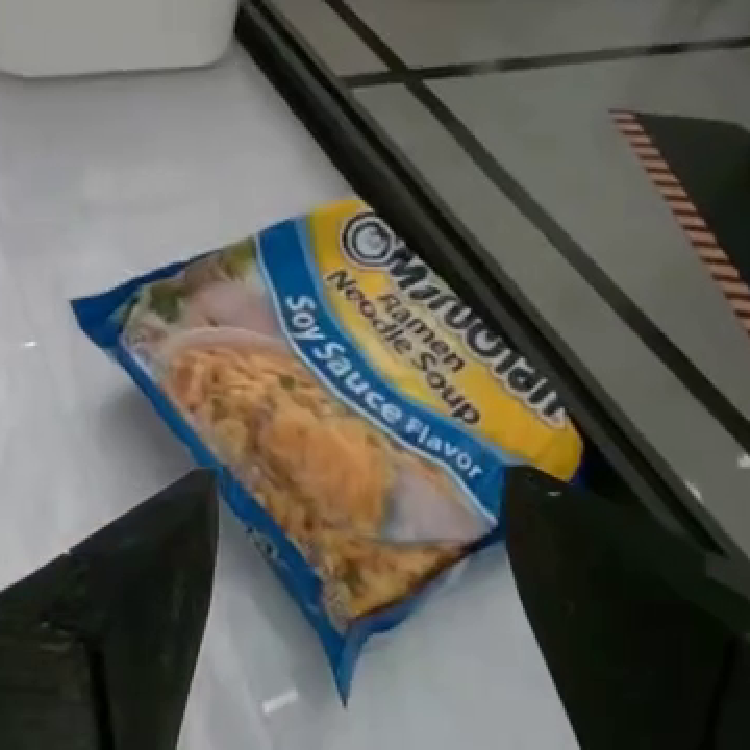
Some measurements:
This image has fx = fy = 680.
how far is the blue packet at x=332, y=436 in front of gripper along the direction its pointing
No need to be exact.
around 7 centimeters
